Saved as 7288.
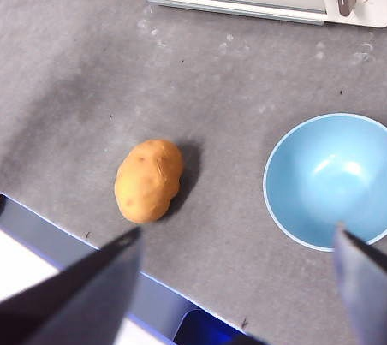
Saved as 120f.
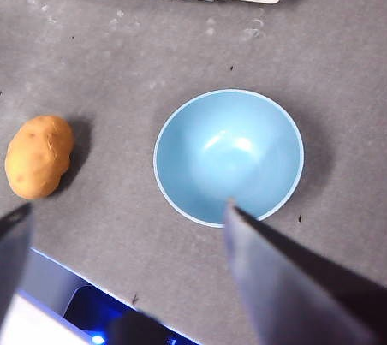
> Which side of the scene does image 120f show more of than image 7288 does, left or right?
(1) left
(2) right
(2)
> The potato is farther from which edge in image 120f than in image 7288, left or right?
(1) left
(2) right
(2)
